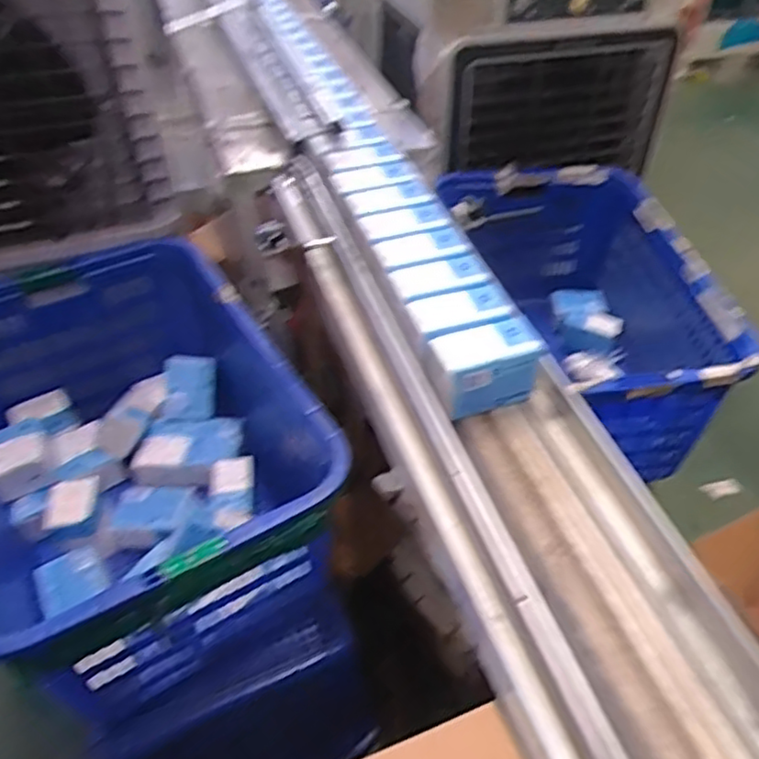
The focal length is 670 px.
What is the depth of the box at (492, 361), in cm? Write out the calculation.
Edge pixels: (429, 378), (545, 348)
Real size ≈ 14.5 cm
Size in the image = √((545 − 429)² + (378 − 348)²) = 120 px
Distance = focal length × real size ÷ size in the image = 670 × 14.5 ÷ 120 = 81.0 cm
